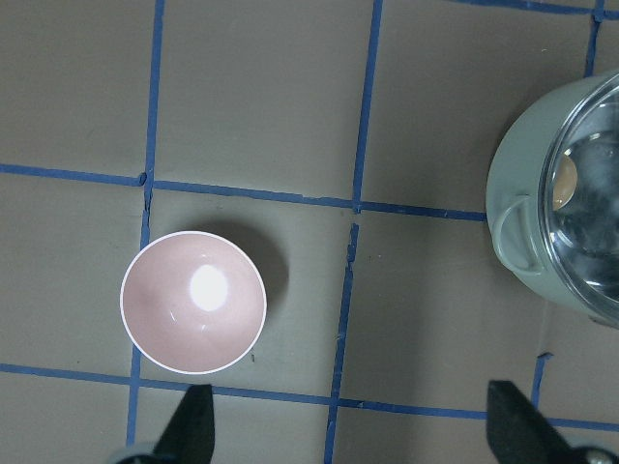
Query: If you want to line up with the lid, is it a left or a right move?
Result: Right
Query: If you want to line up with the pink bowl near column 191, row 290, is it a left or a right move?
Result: Left
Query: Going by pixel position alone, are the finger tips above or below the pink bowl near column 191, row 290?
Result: Below
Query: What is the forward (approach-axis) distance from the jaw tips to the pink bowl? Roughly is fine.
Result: 352 millimetres
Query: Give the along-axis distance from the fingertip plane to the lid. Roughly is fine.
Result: 323 millimetres
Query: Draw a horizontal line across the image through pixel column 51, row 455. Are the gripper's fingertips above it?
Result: Yes
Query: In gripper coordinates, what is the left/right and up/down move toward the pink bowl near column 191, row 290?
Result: Left: 154 millimetres and down: 48 millimetres
